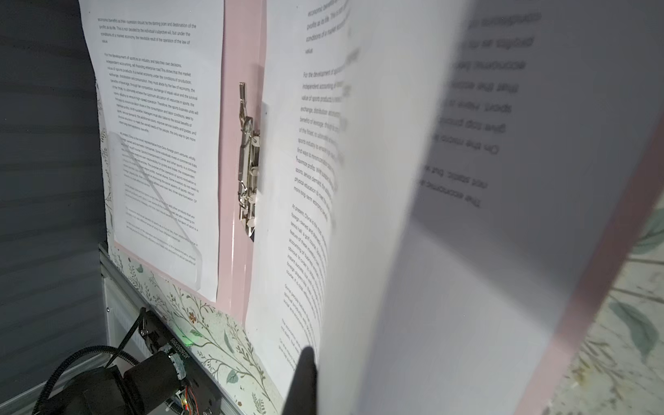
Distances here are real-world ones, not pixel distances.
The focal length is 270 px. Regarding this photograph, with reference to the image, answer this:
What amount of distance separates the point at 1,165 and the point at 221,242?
398mm

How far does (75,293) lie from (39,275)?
7.8cm

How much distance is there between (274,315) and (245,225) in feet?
0.282

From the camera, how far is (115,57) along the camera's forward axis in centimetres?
30.0

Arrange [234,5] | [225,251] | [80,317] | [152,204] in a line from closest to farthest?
[234,5] < [225,251] < [152,204] < [80,317]

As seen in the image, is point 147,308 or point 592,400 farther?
point 147,308

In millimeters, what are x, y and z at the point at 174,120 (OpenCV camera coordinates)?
(-172, -89, 291)

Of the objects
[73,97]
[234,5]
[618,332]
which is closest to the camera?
[618,332]

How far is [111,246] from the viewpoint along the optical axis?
1.614 ft

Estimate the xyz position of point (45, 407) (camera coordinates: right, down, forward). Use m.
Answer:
(-0.316, 0.207, 0.287)

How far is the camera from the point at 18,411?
20.16 inches

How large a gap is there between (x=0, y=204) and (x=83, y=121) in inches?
6.61

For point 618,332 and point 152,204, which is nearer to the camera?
point 618,332

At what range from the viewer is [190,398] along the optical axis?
1.277ft

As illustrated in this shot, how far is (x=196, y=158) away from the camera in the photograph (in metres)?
0.290

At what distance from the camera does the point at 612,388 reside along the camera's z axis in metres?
0.142

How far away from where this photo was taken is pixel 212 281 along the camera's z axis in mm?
315

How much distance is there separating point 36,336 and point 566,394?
0.799 m

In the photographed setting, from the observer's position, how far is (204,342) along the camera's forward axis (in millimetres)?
363

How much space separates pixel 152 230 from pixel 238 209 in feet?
0.564

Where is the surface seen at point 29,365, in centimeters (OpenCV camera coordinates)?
(-59.9, 29.5, 51.4)

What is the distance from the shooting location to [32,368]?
0.521 meters

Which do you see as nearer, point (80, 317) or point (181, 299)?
point (181, 299)
